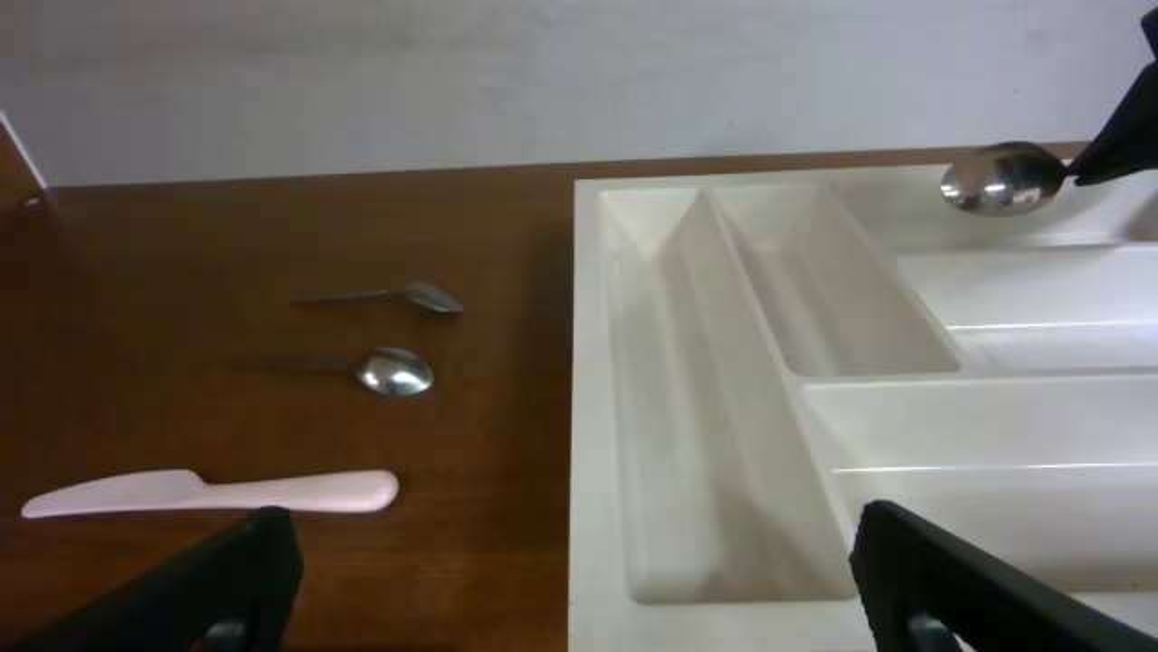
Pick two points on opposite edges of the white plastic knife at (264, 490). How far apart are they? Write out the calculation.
Real size ≈ 17.5 cm
Edge pixels: (42, 494), (396, 488)
Size in pixels = √((396 - 42)² + (494 - 488)²) = 354 px
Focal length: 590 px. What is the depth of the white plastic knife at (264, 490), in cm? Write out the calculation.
Depth = focal length · real size / size in pixels = 590 · 17.5 / 354 = 29.2 cm
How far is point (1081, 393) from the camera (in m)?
0.25
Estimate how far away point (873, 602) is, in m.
0.09
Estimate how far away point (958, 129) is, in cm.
55.6
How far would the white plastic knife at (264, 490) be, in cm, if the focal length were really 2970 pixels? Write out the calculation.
Depth = focal length · real size / size in pixels = 2970 · 17.5 / 354 = 146.8 cm
